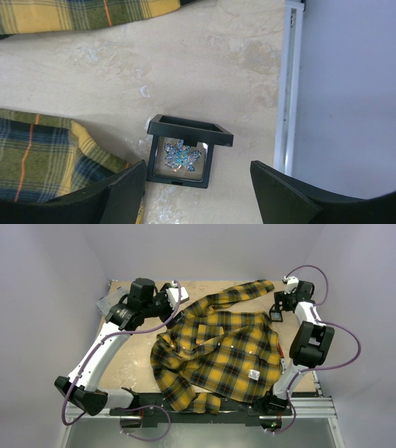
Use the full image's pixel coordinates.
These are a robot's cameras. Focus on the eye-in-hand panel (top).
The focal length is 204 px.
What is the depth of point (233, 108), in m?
0.250
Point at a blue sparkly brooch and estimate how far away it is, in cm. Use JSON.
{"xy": [182, 156], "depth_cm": 23.0}
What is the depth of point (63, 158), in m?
0.214
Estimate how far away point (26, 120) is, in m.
0.209
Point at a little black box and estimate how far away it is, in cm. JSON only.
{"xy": [189, 132], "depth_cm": 15.9}
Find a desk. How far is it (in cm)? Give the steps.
Pixel: (210, 70)
Edge pixels: (28, 112), (276, 112)
Size in pixels = 276 - 28 = 248 px
Actual size ~ 28.4 cm
Distance = focal length * actual size / size in pixels = 204 * 28.4 / 248 = 23.4 cm
